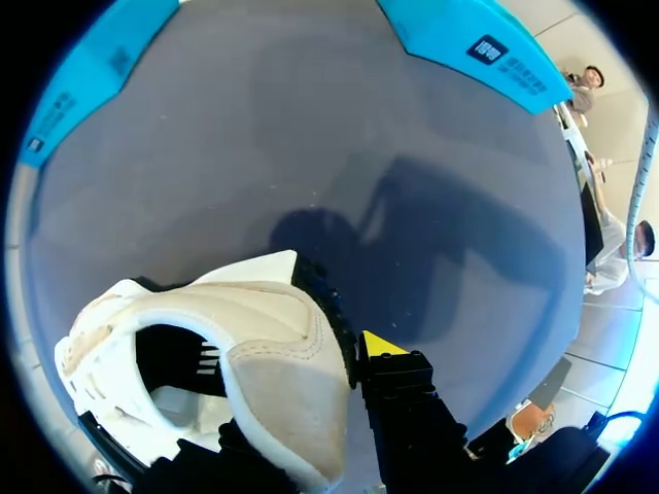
[request] Give the depth of point (189, 195) relative to the camera. Roughly is fine.
[reply] 144 millimeters.
[request] Please give distance of point (189, 195) from point (520, 260). Roughly is fine.
[reply] 398 millimeters.
[request] Now determine: point (205, 265) or point (477, 359), which is farther from the camera?
[reply] Point (477, 359).
[request] Which is further off, point (359, 189) or point (520, 260)?
[reply] Point (520, 260).
